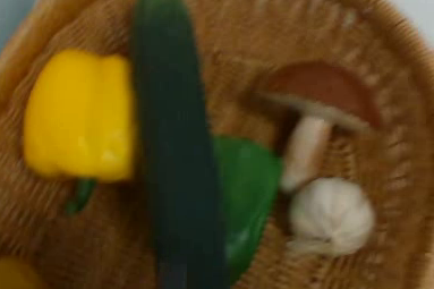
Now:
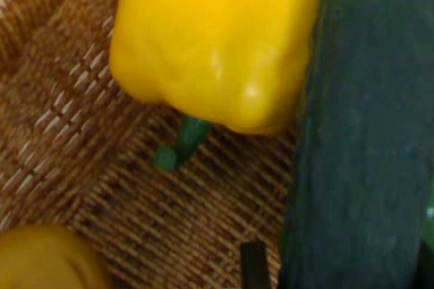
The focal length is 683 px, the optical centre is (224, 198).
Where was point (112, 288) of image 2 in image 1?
[49, 285]
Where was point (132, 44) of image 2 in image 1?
[35, 145]
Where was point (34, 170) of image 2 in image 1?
out of view
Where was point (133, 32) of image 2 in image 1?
[34, 138]
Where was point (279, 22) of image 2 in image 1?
[113, 115]
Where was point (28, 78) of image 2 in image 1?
out of view
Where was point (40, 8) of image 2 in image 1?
out of view
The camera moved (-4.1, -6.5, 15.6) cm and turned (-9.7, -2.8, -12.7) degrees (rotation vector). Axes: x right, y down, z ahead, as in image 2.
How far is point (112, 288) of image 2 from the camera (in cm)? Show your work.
Same point in image 1: (49, 285)
Lens distortion: small
With the camera's turn undone = (49, 285) rotated by (9.7, 2.8, 12.7) degrees = (82, 133)
Disparity in y = 133 - 288 = -155 px
Pixels from centre = 133 - 198 = -65 px
Depth = (focal length × move down - pixels from centre × move ahead) / disparity = (683 × (-6.5) - (-65) × 15.6) / (-155) = (-4439.5 - (-1014)) / (-155) = -3425.5 / (-155) = 22.1 cm
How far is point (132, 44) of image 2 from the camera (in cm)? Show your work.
Same point in image 1: (35, 145)
Lens distortion: small
With the camera's turn undone = (35, 145) rotated by (9.7, 2.8, 12.7) degrees = (94, -10)
Disparity in y = -10 - 44 = -54 px
Pixels from centre = -10 - 198 = -208 px
Depth = (focal length × move down - pixels from centre × move ahead) / disparity = (683 × (-6.5) - (-208) × 15.6) / (-54) = (-4439.5 - (-3244.8)) / (-54) = -1194.7 / (-54) = 22.1 cm
